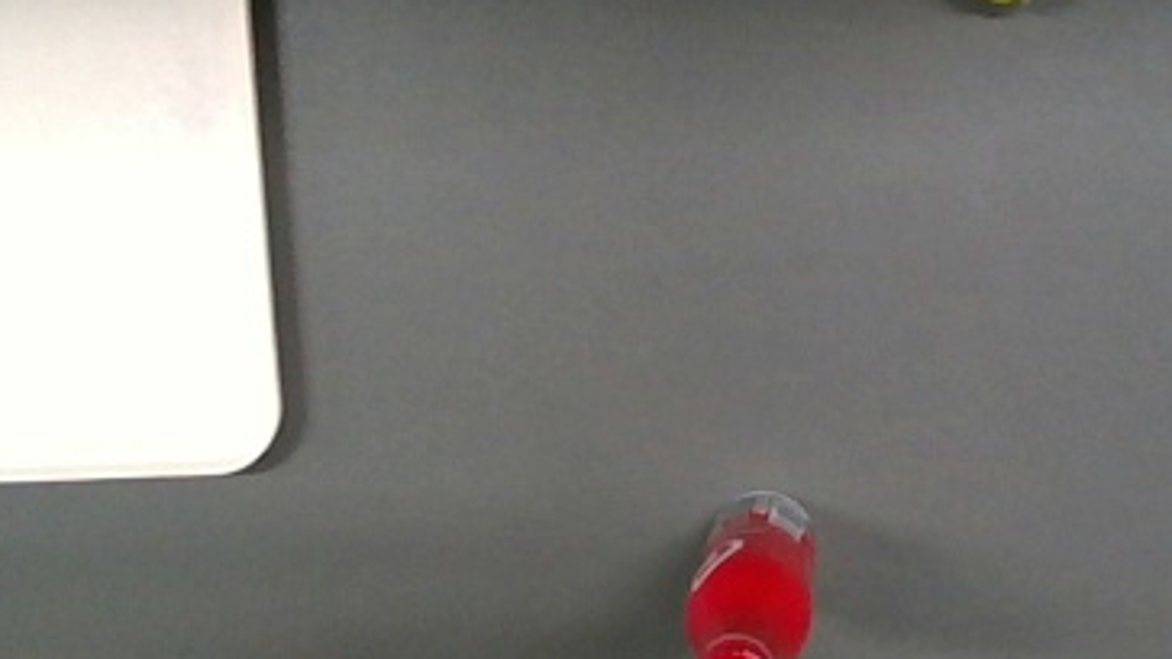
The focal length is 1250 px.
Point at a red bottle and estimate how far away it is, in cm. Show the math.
Pixel: (750, 592)
Edges: (689, 607), (812, 613)
Size in pixels = √((812 - 689)² + (613 - 607)²) = 123 px
Real size ≈ 5.0 cm
Distance from the camera = focal length · real size / size in pixels = 1250 · 5.0 / 123 = 50.8 cm
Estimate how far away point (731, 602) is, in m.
0.48
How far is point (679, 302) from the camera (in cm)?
61.1
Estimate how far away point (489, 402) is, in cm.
61.9
